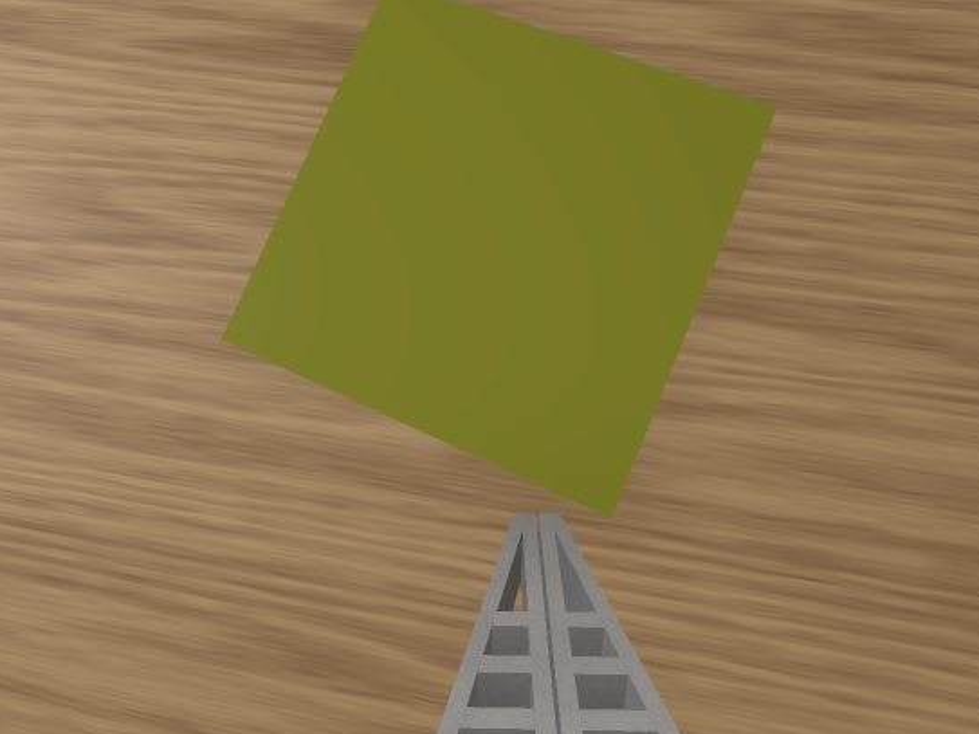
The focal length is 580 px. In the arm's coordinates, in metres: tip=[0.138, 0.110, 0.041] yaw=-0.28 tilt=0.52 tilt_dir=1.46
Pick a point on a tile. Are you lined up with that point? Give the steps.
Tile: at (502, 238)
Spot straight below the gripper: (537, 523)
Offset right in the picture ≈ -0.009 m
Offset up in the picture ≈ 0.071 m
Picture right, in the arm's axes = (cos(yaw), sin(yaw)) = (cos(-0.28), sin(-0.28)) = (0.961, -0.276)
Picture up, in the arm's axes = (-sin(yaw), cos(yaw)) = (0.276, 0.961)
Move = offset right * picture right + offset up * picture up = -0.009 * (0.961, -0.276) + 0.071 * (0.276, 0.961) = (0.011, 0.071) m
Target = tip + move = (0.138, 0.110) + (0.011, 0.071) = (0.149, 0.181) m
Length of the move = sqrt(0.011^2 + 0.071^2) = 0.072 m
Lined up (within 0.02 m)? 0.072 >= 0.02, so no
